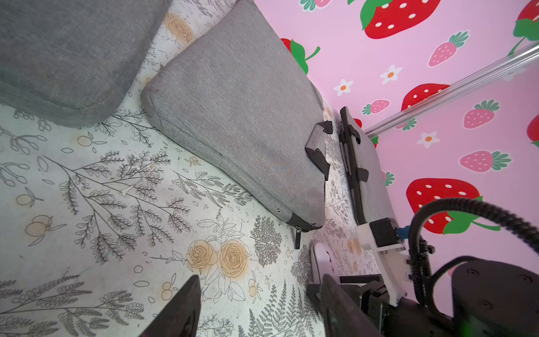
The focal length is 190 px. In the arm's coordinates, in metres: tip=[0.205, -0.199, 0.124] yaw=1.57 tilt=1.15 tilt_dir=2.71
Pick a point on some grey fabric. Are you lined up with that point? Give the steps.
Grey fabric: pixel (233, 98)
Spot straight below the gripper: (176, 284)
Offset right in the image ≈ 0.015 m
Offset up in the image ≈ 0.205 m
Image right, in the arm's axes = (cos(yaw), sin(yaw)) = (cos(1.57), sin(1.57)) = (0.001, 1.000)
Image up, in the arm's axes = (-sin(yaw), cos(yaw)) = (-1.000, 0.001)
Move = offset right * image right + offset up * image up = 0.015 * (0.001, 1.000) + 0.205 * (-1.000, 0.001) = (-0.205, 0.015) m
Target = tip + move = (0.205, -0.199) + (-0.205, 0.015) = (0.000, -0.184) m
Length of the move = sqrt((-0.205)^2 + 0.015^2) = 0.206 m
Lined up (within 0.02 m)? 0.206 >= 0.02, so no
